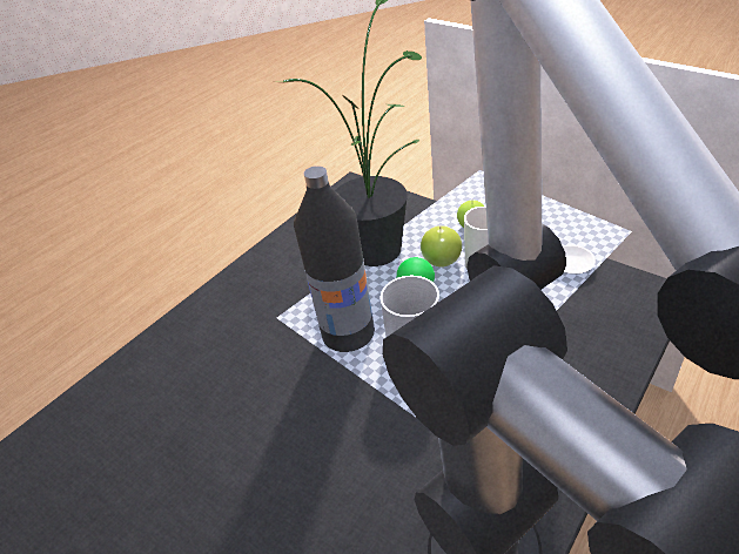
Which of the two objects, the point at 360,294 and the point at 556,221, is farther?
the point at 556,221

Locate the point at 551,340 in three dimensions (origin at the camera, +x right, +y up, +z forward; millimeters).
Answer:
(139, -49, 449)

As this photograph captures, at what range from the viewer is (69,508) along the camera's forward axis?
2.741 feet

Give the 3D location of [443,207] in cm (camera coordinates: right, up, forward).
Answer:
(15.4, 14.5, 123.6)

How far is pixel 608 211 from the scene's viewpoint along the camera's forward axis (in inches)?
55.54

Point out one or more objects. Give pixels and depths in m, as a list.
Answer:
- bowl [578,259]: 1.066 m
- bottle [334,264]: 0.852 m

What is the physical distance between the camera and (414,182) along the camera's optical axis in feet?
8.35

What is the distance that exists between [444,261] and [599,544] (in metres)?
0.70

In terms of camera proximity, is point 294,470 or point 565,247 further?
point 565,247

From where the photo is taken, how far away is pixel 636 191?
504 millimetres

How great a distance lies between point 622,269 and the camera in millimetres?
1041

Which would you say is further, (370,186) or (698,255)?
(370,186)

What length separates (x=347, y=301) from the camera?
0.90m

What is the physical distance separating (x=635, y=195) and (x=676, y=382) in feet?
4.48

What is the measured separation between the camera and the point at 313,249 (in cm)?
83.7

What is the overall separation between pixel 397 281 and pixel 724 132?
74.8cm

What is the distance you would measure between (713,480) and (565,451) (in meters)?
0.09

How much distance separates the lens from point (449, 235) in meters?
1.06
